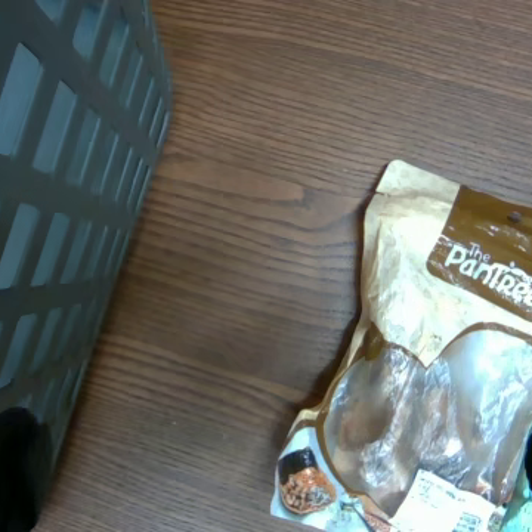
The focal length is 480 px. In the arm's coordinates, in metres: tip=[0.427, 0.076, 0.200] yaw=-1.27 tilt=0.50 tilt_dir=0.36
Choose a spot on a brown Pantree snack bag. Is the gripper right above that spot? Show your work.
Brown Pantree snack bag: at (509, 290)
Spot straight below the gripper: (280, 336)
Offset right in the picture ≈ 0.126 m
Offset up in the picture ≈ 0.030 m
Picture right, in the arm's axes = (cos(yaw), sin(yaw)) = (cos(-1.27), sin(-1.27)) = (0.296, -0.955)
Picture up, in the arm's axes = (-sin(yaw), cos(yaw)) = (0.955, 0.296)
Move = offset right * picture right + offset up * picture up = 0.126 * (0.296, -0.955) + 0.030 * (0.955, 0.296) = (0.066, -0.111) m
Target = tip + move = (0.427, 0.076) + (0.066, -0.111) = (0.493, -0.035) m
Length of the move = sqrt(0.066^2 + (-0.111)^2) = 0.129 m
Lined up (within 0.02 m)? 0.129 >= 0.02, so no
